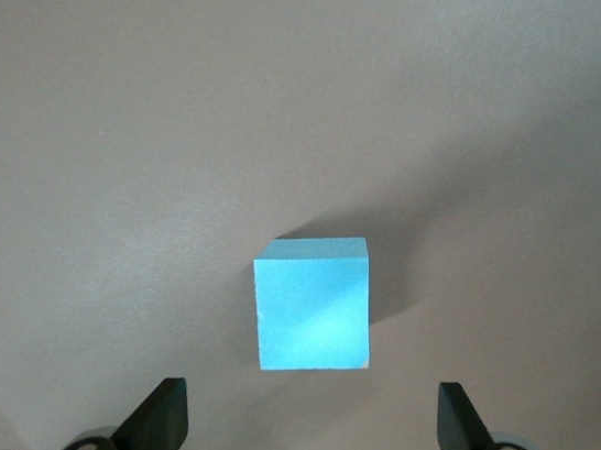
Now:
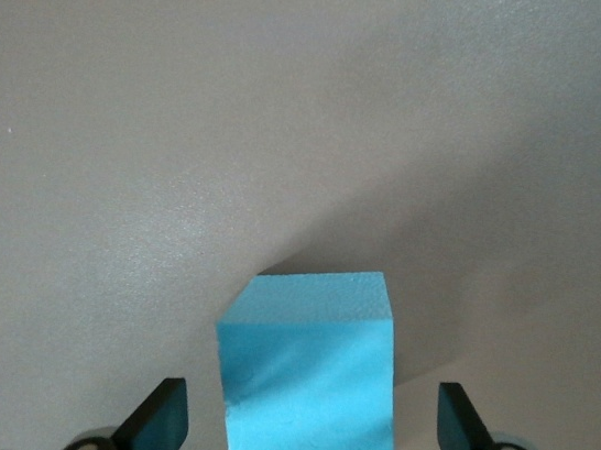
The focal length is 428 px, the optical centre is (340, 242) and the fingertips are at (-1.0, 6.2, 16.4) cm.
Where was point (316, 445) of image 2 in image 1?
[317, 344]
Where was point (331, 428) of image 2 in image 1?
[327, 332]
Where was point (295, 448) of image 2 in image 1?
[303, 346]
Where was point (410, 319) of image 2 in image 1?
[384, 272]
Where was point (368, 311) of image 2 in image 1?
[353, 255]
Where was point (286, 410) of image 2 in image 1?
[298, 319]
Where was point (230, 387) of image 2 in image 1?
[262, 302]
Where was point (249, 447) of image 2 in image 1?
[272, 345]
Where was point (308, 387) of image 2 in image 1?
[312, 303]
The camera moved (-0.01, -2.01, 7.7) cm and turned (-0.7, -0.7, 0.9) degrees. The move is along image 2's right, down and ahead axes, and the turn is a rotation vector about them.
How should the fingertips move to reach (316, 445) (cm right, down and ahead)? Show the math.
Match in image 1: (317, 344)
Lens distortion: small
Without the rotation = (317, 344) rotated by (0.7, 0.7, -0.9) degrees = (324, 339)
Disparity in y = 339 - 445 = -106 px
Pixels from centre = 339 - 242 = 97 px
Depth = (focal length × move down - pixels from centre × move ahead) / disparity = (428 × (-2.01) - 97 × 7.7) / (-106) = (-860.28 - 746.9) / (-106) = -1607.18 / (-106) = 15.2 cm
Right of the camera = (x - centre x) × depth / focal length = (316 - 340) × 15.2 / 428 = -0.9 cm
Down from the camera = (y - centre y) × depth / focal length = (445 - 242) × 15.2 / 428 = 7.2 cm
Offset = (right, down, depth) - fingertips = (-0.9, 7.2, 15.2) - (-1.0, 6.2, 16.4) = (0.1, 1.0, -1.2) cm
Between the fingers? yes
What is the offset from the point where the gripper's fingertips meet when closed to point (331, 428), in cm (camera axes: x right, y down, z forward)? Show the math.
Match in image 1: (327, 332)
Lens distortion: small
Without the rotation = (327, 332) rotated by (0.7, 0.7, -0.9) degrees = (334, 327)
Disparity in y = 327 - 428 = -101 px
Pixels from centre = 327 - 242 = 85 px
Depth = (focal length × move down - pixels from centre × move ahead) / disparity = (428 × (-2.01) - 85 × 7.7) / (-101) = (-860.28 - 654.5) / (-101) = -1514.78 / (-101) = 15.0 cm
Right of the camera = (x - centre x) × depth / focal length = (331 - 340) × 15.0 / 428 = -0.3 cm
Down from the camera = (y - centre y) × depth / focal length = (428 - 242) × 15.0 / 428 = 6.5 cm
Offset = (right, down, depth) - fingertips = (-0.3, 6.5, 15.0) - (-1.0, 6.2, 16.4) = (0.7, 0.3, -1.4) cm
Between the fingers? yes
